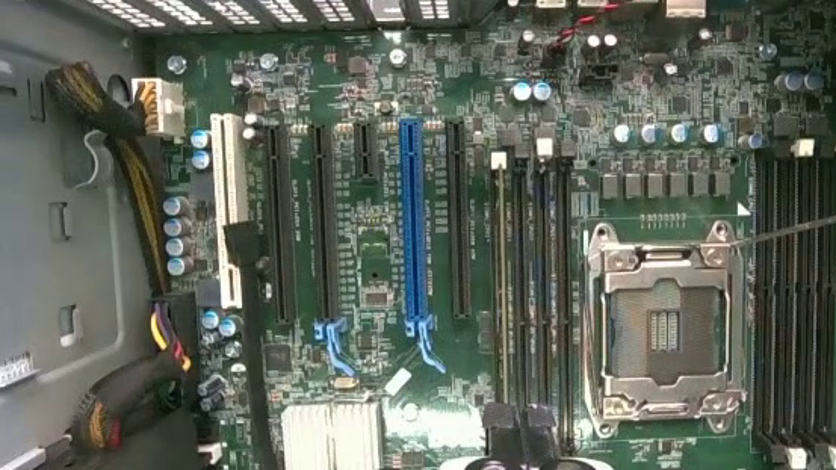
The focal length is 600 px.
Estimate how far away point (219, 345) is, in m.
0.281
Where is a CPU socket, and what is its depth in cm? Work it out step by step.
Pixel: (662, 304)
Edges: (662, 244), (664, 419)
Span in the image = √((664 − 662)² + (419 − 244)²) = 175 px
Real span ≈ 8.4 cm
Depth = focal length × real span / span in the image = 600 × 8.4 / 175 = 28.8 cm
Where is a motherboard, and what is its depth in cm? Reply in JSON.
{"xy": [505, 213], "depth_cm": 27.8}
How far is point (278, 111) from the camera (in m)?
0.274
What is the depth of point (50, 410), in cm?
20.7
